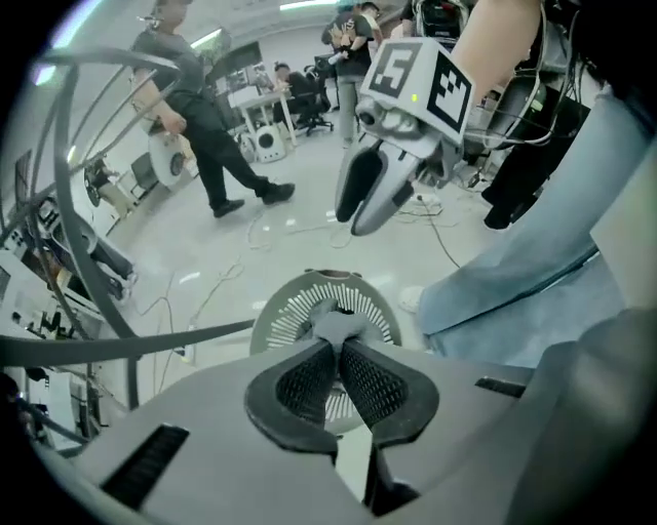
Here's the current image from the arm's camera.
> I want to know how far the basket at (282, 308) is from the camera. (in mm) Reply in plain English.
The camera is 397 mm from the basket at (282, 308).
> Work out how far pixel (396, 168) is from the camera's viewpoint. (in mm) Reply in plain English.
Somewhere near 127 mm.
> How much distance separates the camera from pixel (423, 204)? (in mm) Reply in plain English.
It's 861 mm away.
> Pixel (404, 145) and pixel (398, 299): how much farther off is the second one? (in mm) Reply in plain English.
Close to 489 mm.
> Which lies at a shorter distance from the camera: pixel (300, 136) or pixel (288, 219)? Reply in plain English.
Pixel (288, 219) is in front.
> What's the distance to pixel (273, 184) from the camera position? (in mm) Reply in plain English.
It's roughly 1045 mm from the lens.
